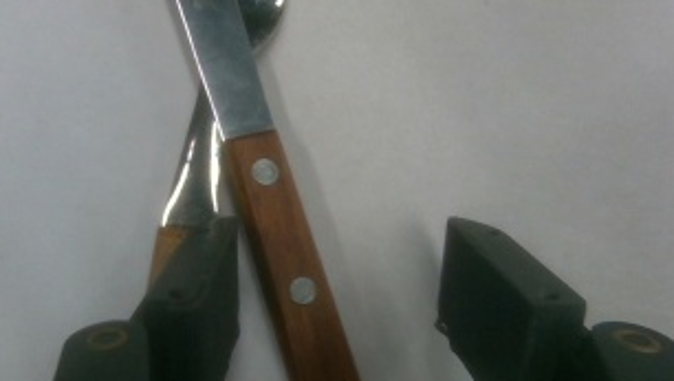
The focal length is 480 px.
Find the knife. Give the pixel, then the depth in inches.
Answer: [289, 276], 3in
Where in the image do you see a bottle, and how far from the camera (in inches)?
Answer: I don't see the bottle anywhere in the frame.
